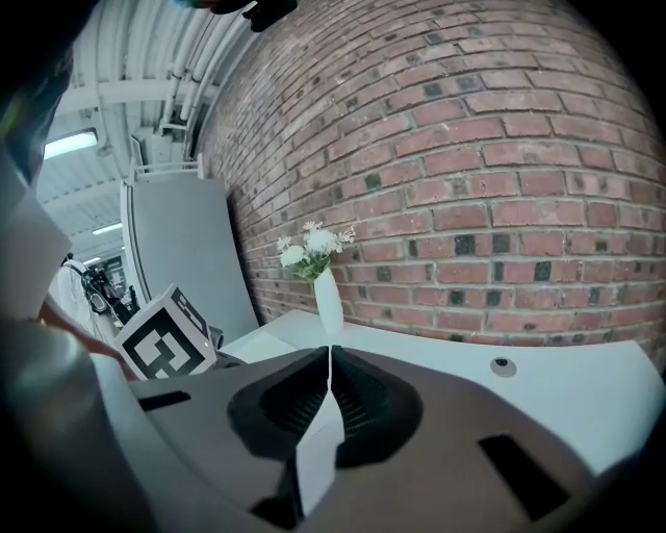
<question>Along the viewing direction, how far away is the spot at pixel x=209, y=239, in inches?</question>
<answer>26.8in</answer>
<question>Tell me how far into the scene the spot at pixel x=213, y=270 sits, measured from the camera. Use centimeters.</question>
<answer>70.2cm</answer>
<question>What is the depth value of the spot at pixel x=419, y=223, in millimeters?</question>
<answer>308mm</answer>
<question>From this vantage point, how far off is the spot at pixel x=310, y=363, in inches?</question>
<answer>3.3in</answer>
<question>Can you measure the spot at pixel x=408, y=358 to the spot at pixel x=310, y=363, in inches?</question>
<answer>12.7in</answer>
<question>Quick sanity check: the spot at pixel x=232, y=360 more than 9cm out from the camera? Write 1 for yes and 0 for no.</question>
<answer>1</answer>
